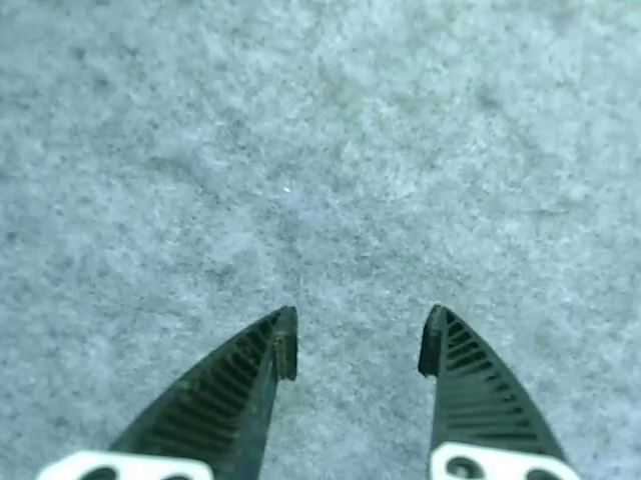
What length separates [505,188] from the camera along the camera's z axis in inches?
5.42

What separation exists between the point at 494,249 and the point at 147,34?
11.9cm

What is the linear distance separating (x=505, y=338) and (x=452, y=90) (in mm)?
77

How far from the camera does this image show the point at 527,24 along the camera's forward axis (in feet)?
0.45

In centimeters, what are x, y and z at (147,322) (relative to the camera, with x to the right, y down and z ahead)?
(-5.4, 2.4, 13.2)

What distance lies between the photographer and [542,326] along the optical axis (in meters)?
0.14

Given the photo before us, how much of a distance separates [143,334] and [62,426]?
0.04 meters

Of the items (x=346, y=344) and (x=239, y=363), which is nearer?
(x=239, y=363)

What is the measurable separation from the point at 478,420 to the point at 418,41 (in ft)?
0.34

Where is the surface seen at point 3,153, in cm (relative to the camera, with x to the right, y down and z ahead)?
(-9.3, -2.5, 12.9)

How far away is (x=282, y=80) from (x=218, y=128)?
0.02 m

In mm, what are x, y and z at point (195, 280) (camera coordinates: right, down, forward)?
(-40, 12, 133)

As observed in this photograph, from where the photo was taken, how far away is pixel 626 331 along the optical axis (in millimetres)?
143

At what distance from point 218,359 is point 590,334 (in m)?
0.11

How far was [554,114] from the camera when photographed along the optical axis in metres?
0.14

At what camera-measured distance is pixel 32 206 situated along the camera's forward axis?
130 millimetres

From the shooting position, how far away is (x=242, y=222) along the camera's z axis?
133 millimetres

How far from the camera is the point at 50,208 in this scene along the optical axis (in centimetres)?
13.0

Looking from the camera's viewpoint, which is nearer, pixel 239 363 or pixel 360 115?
pixel 239 363

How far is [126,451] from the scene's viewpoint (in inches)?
2.90
